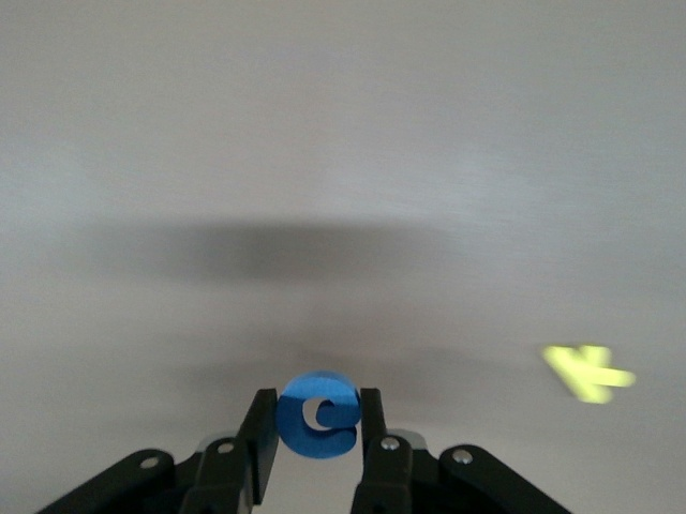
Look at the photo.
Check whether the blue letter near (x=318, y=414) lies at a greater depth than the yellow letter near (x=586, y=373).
no

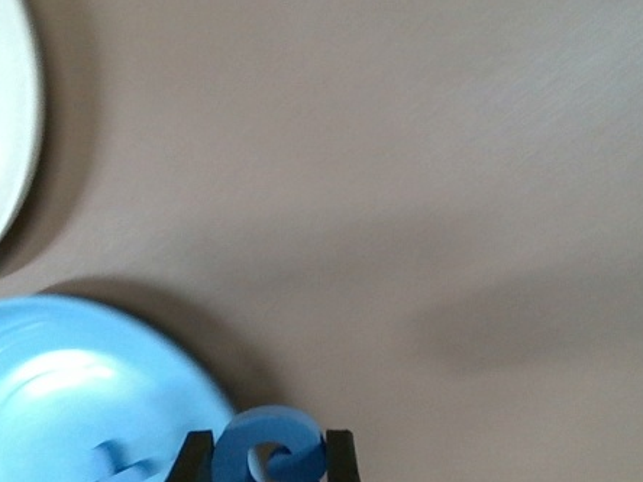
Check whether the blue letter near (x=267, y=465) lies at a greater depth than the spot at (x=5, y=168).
no

